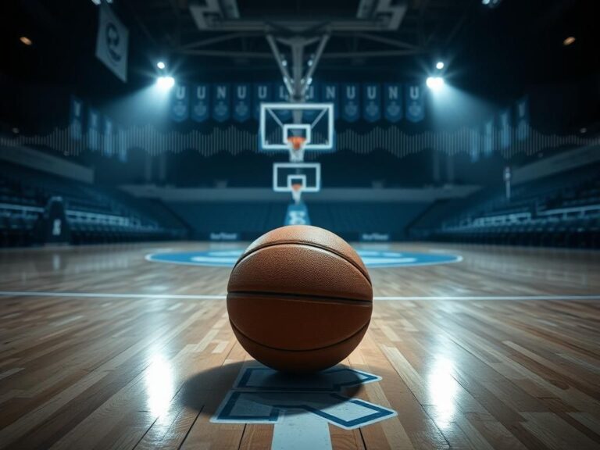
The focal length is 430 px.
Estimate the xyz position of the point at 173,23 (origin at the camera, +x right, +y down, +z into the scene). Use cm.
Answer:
(-448, -714, 1509)

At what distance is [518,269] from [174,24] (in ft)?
46.3

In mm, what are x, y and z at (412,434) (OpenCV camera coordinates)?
(289, 538, 1090)

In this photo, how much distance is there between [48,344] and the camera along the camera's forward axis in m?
1.98

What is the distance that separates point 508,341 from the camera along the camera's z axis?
6.73ft

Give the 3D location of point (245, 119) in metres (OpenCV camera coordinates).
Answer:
(-2.06, -4.02, 16.12)

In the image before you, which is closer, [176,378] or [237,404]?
[237,404]

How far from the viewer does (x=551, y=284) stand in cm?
421

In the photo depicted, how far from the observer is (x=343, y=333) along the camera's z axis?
1.47m

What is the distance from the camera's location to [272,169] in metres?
23.0

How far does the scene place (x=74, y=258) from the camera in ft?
24.9

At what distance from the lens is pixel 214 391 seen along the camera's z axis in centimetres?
139

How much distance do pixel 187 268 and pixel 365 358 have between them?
182 inches

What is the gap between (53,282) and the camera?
14.0 ft

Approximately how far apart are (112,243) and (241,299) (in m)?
15.5

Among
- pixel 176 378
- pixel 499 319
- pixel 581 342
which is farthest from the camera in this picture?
pixel 499 319

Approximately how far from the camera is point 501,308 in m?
2.94

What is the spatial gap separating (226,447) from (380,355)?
97cm

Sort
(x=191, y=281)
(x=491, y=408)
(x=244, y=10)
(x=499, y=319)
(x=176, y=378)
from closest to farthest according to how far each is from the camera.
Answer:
(x=491, y=408) → (x=176, y=378) → (x=499, y=319) → (x=191, y=281) → (x=244, y=10)

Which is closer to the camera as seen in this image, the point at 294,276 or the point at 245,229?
the point at 294,276

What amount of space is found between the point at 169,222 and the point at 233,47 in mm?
9823

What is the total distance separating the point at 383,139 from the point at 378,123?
34.9 inches

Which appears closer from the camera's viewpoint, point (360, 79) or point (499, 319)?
point (499, 319)
